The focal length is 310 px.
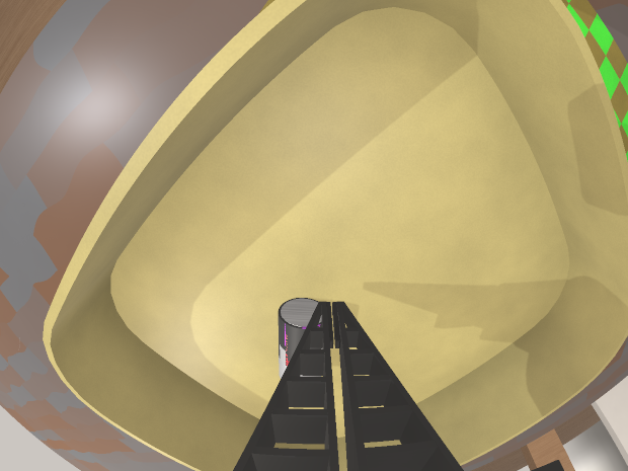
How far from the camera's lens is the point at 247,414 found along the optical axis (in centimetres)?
21.7

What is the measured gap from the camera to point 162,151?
75mm

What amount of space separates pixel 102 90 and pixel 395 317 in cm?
20.8

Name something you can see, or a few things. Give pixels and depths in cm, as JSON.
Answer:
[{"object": "battery", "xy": [293, 327], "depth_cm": 14.6}, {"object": "bin", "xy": [370, 206], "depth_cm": 14.7}]

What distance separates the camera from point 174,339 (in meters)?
0.184

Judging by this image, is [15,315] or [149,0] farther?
[15,315]

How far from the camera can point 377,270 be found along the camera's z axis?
0.162 m

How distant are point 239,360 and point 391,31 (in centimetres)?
20.7

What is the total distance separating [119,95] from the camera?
124mm

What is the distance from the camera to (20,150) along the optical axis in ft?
0.429

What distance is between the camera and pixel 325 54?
117mm

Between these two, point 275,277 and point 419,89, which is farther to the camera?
point 275,277

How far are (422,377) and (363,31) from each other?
21.9 cm

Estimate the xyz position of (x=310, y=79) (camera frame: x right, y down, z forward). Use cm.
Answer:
(-0.1, -6.7, 12.2)

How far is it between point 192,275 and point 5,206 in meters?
0.167

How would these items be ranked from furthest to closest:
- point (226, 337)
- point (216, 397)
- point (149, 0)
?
point (216, 397), point (226, 337), point (149, 0)

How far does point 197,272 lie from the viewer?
16.2 cm

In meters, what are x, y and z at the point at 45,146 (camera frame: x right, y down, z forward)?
(-0.163, -0.054, 0.132)
